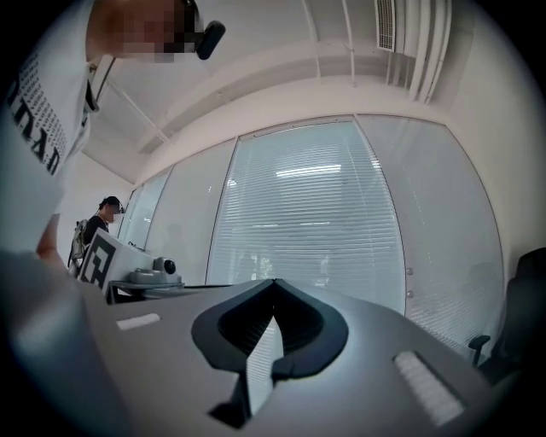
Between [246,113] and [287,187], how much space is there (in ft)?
4.00

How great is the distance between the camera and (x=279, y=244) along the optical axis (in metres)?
0.66

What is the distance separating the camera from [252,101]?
4.541 ft

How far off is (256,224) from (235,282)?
0.35 meters

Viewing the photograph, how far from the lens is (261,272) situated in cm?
63.2

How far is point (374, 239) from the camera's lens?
0.52 metres

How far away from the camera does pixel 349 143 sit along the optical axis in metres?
0.75

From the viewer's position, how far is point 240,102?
4.905 feet

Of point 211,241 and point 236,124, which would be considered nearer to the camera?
point 211,241

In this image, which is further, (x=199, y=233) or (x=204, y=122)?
(x=204, y=122)

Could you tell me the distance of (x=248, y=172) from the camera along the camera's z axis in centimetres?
90.4

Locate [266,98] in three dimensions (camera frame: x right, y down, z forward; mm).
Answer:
(-90, -1488, 1314)

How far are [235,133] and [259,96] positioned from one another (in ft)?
2.90

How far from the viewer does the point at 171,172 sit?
54.02 inches

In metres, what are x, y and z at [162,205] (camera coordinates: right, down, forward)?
(-1.245, -0.108, 1.179)

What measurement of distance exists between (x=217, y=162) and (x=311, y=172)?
2.742ft

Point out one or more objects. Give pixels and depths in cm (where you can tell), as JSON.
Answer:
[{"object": "blinds", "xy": [307, 222], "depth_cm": 65.7}, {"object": "chair", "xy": [525, 315]}]

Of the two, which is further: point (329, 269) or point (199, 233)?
point (199, 233)
